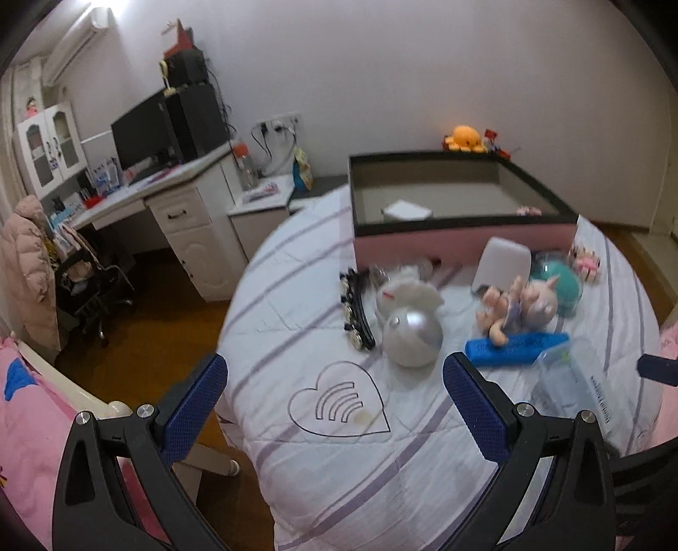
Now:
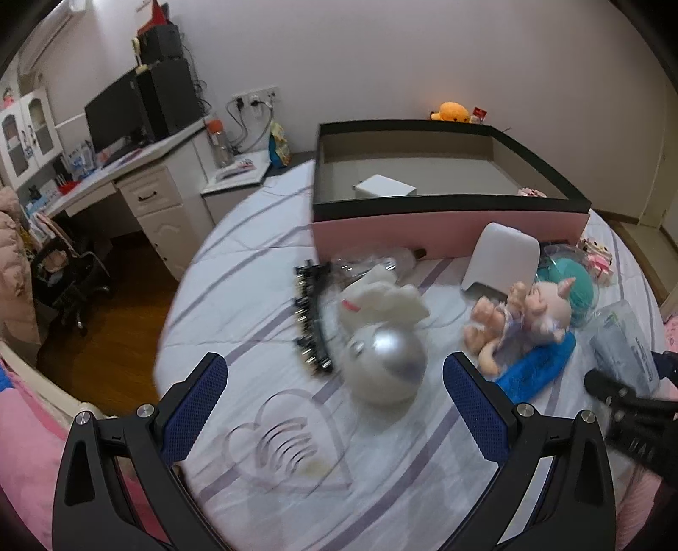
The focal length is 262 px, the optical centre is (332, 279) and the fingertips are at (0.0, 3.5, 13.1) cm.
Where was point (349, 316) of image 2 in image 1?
[386, 303]
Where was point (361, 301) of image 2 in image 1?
[395, 292]
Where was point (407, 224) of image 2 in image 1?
[426, 239]
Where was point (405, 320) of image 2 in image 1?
[428, 307]
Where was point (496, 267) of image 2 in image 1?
[497, 271]
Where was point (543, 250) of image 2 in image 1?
[535, 256]
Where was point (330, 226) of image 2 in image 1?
[366, 242]
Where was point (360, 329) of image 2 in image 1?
[395, 310]
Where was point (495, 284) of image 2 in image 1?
[498, 284]
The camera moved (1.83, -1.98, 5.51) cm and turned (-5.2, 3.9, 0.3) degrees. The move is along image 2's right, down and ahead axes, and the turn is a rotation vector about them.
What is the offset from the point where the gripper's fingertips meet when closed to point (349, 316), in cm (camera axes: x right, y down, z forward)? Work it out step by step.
In image 1: (386, 303)
Lens distortion: small
Corrected for the turn = (386, 303) rotated by (5.2, -3.9, -0.3) degrees = (368, 279)
Parallax in y = 279 - 316 = -37 px
Pixels from centre = 279 - 279 = 0 px
Depth = (focal length × move down - pixels from centre × move ahead) / parallax = (262 × (-1.98) - 0 × 5.51) / (-37) = (-518.76 - 0) / (-37) = -518.76 / (-37) = 14.0 cm
Right of the camera = (x - centre x) × depth / focal length = (349 - 332) × 14.0 / 262 = 0.9 cm
Down from the camera = (y - centre y) × depth / focal length = (316 - 279) × 14.0 / 262 = 2.0 cm
Offset = (right, down, depth) - fingertips = (0.9, 2.0, 14.0) - (0.0, 3.5, 13.1) = (0.9, -1.5, 0.9) cm
Would closing now pinch that exact spot? maybe
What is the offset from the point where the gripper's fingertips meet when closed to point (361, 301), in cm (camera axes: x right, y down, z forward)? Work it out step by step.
In image 1: (395, 292)
Lens distortion: small
Corrected for the turn = (395, 292) rotated by (5.2, -3.9, -0.3) degrees = (376, 268)
Parallax in y = 268 - 301 = -33 px
Pixels from centre = 268 - 279 = -11 px
Depth = (focal length × move down - pixels from centre × move ahead) / parallax = (262 × (-1.98) - (-11) × 5.51) / (-33) = (-518.76 - (-60.61)) / (-33) = -458.15 / (-33) = 13.9 cm
Right of the camera = (x - centre x) × depth / focal length = (361 - 332) × 13.9 / 262 = 1.5 cm
Down from the camera = (y - centre y) × depth / focal length = (301 - 279) × 13.9 / 262 = 1.2 cm
Offset = (right, down, depth) - fingertips = (1.5, 1.2, 13.9) - (0.0, 3.5, 13.1) = (1.5, -2.3, 0.8) cm
Would closing now pinch that exact spot? no
